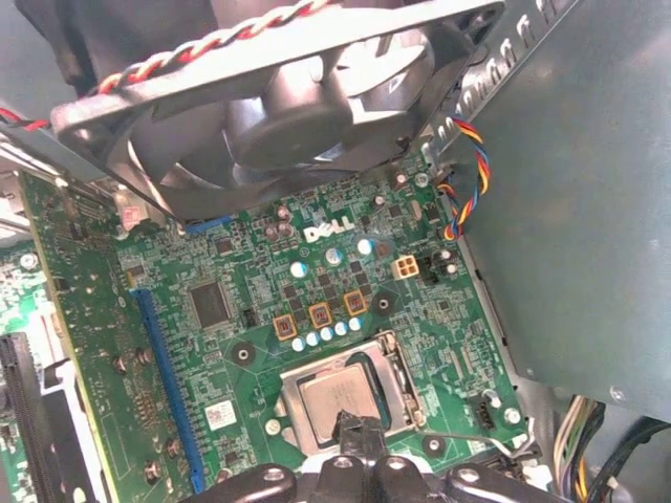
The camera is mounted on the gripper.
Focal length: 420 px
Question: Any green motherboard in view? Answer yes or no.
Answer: yes

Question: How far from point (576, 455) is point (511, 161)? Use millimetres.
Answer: 150

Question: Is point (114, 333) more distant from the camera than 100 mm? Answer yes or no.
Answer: yes

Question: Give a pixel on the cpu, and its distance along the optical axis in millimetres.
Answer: (338, 393), 204 mm

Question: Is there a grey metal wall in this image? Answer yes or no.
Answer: yes

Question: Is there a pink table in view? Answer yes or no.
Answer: no

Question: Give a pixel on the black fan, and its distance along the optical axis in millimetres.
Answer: (284, 116), 106 mm

